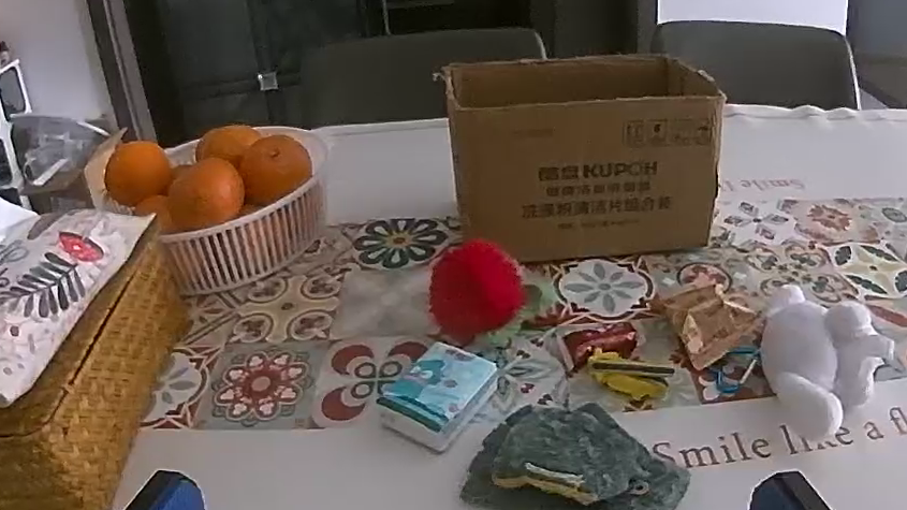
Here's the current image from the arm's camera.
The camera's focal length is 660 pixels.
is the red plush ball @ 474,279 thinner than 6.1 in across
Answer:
Yes.
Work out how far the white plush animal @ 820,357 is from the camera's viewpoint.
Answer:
Estimated at 0.404 m.
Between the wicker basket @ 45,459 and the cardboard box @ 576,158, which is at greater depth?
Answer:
That would be the cardboard box.
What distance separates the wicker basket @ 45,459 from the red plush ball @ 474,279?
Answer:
About 0.323 m.
